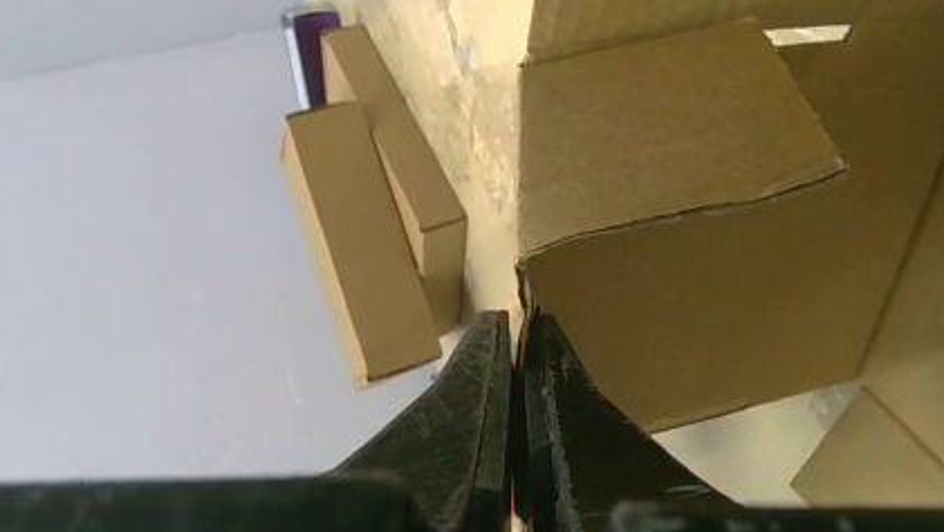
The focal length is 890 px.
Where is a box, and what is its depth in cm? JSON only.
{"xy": [328, 158], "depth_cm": 57.4}
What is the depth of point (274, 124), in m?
0.844
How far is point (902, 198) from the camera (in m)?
0.199
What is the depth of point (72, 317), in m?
0.735
